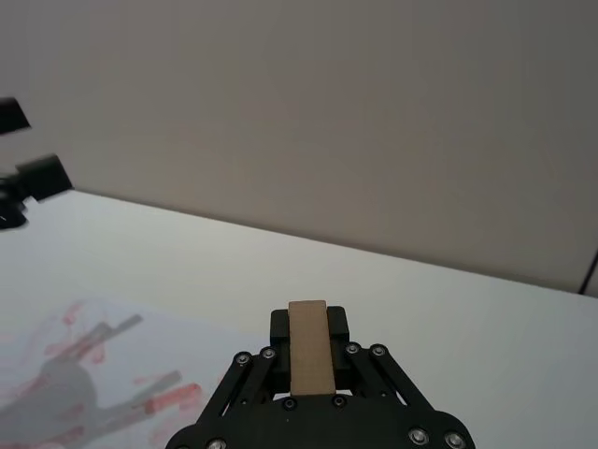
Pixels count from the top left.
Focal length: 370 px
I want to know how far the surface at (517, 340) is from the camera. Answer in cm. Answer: 32.8 centimetres.
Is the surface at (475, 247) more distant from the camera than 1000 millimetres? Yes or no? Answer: No.
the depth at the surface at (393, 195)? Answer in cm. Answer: 41.5 centimetres.
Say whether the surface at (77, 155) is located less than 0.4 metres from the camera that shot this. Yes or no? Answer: No.
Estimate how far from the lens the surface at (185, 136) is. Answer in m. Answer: 0.483 metres.
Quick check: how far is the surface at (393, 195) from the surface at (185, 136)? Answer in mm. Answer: 279 millimetres.
